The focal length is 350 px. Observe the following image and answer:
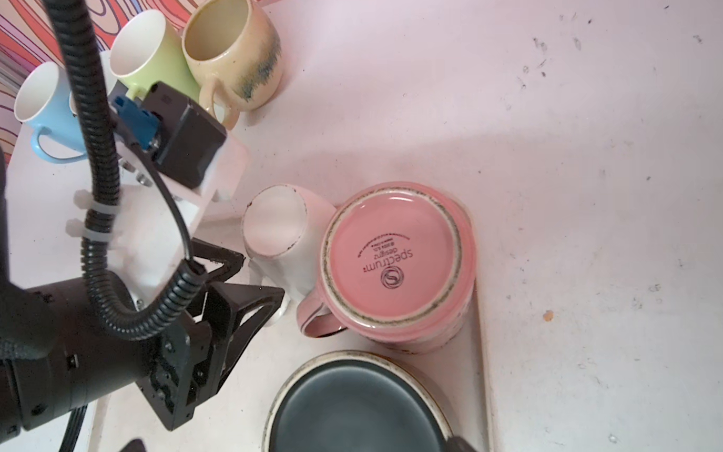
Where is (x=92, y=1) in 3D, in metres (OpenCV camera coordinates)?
(-0.416, -0.327, 0.499)

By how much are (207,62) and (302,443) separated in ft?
1.075

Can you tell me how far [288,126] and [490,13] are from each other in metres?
0.220

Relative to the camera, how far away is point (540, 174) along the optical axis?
1.053 ft

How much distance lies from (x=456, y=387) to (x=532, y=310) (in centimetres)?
7.7

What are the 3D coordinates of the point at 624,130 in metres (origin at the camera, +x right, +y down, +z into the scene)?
(0.191, -0.065, 0.319)

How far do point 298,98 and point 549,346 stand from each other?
328 mm

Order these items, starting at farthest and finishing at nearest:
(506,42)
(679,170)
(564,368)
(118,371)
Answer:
(506,42)
(679,170)
(564,368)
(118,371)

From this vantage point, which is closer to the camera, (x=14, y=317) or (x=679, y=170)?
(x=14, y=317)

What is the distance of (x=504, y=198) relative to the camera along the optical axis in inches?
12.60

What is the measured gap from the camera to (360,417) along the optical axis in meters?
0.178

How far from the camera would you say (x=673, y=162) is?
0.304m

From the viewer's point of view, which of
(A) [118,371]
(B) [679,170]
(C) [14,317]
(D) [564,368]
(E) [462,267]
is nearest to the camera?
(C) [14,317]

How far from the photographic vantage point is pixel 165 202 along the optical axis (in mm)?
143

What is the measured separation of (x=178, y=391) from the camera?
15.2 cm

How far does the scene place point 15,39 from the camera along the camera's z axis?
1.773 feet

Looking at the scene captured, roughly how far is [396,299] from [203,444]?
24.7cm

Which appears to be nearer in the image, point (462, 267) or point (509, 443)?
point (462, 267)

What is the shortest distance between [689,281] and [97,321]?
0.352 m

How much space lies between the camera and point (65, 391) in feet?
0.399

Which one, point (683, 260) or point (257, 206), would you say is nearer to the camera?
point (257, 206)

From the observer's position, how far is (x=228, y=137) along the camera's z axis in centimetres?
15.4

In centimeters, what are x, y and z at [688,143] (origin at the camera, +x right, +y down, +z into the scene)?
(22.2, -5.1, 30.7)
